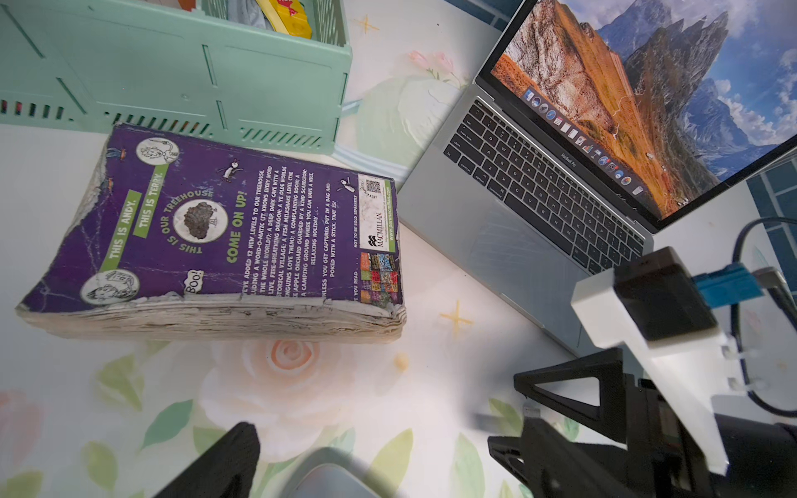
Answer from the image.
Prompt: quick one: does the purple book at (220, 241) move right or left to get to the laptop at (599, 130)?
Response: right

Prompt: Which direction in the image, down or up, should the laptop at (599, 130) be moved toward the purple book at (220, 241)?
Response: down

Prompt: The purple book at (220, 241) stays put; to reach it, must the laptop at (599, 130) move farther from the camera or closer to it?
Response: closer

